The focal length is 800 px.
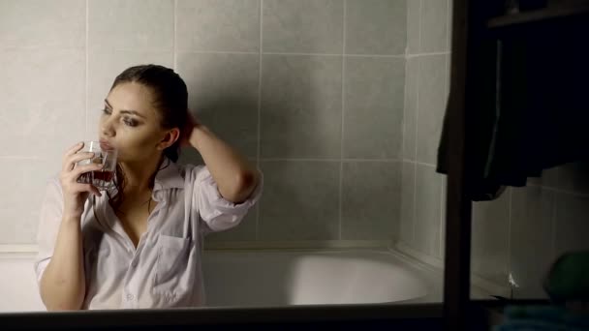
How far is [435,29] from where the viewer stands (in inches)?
84.7

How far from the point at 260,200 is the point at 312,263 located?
24 cm

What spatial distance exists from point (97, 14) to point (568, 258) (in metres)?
1.61

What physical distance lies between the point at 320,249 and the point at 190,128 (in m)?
0.67

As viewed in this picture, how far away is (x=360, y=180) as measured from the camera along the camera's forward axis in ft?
7.86

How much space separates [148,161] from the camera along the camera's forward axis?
195 centimetres

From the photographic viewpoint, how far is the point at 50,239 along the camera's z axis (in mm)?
1828

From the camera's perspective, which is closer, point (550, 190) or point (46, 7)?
point (550, 190)

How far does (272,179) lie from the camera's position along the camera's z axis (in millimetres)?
2350

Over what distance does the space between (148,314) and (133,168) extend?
0.83 metres

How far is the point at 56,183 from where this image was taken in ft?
6.03

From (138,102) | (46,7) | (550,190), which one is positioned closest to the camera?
(550,190)

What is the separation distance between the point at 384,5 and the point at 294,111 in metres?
0.41

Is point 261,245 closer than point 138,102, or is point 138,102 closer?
point 138,102

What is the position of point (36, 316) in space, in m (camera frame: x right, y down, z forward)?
(-0.36, 0.21, 1.12)

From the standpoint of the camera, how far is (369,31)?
2369 mm

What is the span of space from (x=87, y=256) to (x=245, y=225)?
0.60m

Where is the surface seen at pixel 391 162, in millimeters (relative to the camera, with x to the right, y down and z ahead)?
(291, -10, 2406)

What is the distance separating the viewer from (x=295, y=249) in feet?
7.78

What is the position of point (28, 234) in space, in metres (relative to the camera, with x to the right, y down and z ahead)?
(-0.74, 0.19, 2.24)

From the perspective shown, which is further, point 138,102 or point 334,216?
point 334,216

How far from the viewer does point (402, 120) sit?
240 cm

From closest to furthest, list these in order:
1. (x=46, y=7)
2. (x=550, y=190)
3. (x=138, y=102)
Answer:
(x=550, y=190)
(x=138, y=102)
(x=46, y=7)
